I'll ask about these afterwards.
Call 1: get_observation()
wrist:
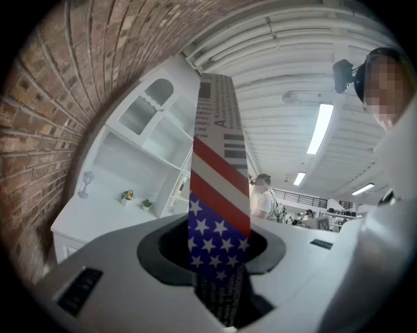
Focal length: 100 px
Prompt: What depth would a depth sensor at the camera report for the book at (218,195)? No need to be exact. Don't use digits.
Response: seven centimetres

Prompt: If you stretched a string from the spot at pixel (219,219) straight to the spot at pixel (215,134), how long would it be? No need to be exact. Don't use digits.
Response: seven centimetres

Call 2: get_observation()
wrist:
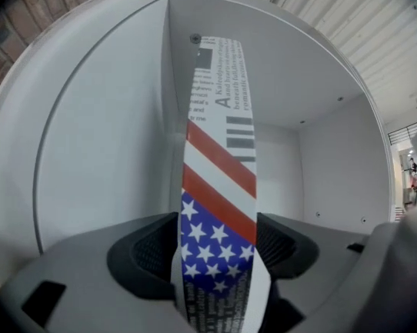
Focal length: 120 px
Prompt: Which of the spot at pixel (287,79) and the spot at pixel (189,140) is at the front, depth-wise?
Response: the spot at pixel (189,140)

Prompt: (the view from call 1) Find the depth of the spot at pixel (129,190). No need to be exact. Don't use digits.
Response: seventy centimetres

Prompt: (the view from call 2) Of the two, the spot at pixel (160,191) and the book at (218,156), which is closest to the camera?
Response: the book at (218,156)

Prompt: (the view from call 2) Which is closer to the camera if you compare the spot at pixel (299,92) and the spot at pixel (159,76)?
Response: the spot at pixel (159,76)

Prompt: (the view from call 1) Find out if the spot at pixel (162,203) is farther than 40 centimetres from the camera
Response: yes

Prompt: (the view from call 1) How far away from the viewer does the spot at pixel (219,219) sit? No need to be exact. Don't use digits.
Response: six centimetres

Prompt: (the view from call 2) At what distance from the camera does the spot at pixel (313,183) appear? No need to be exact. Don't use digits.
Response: twenty-six centimetres

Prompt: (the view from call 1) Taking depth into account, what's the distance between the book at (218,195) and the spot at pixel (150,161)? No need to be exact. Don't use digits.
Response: one hundred six centimetres

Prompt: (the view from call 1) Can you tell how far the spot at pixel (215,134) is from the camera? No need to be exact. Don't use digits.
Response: nine centimetres

